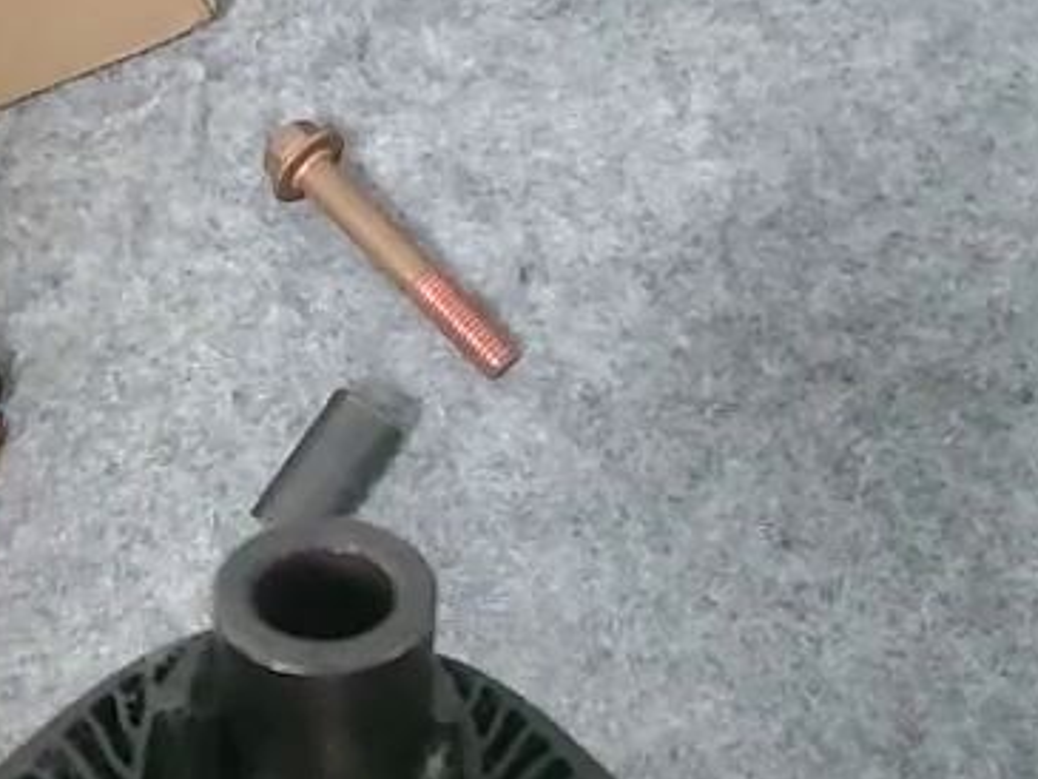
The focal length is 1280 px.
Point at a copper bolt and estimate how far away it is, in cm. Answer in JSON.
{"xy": [300, 152], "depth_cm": 29.1}
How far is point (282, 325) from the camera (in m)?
0.300
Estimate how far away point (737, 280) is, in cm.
28.1
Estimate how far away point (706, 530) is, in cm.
27.1
